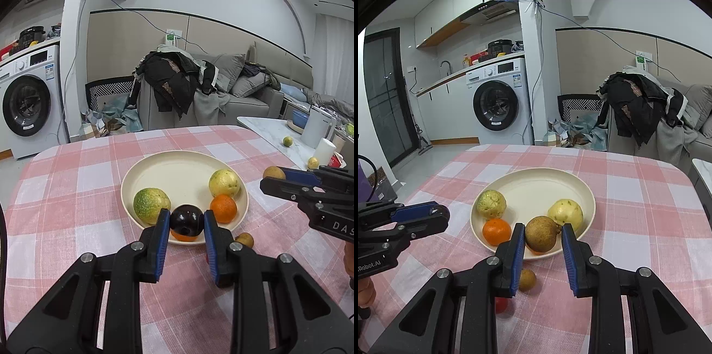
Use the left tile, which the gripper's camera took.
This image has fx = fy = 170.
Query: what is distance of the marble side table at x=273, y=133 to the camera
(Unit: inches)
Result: 29.4
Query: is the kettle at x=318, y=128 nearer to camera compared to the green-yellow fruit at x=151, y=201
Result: Nope
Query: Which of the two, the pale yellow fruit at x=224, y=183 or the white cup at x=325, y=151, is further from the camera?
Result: white cup
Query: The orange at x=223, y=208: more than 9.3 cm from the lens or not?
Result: Yep
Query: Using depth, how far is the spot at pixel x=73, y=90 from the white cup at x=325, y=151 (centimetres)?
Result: 149.8
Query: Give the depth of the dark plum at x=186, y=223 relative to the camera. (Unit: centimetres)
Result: 11.0
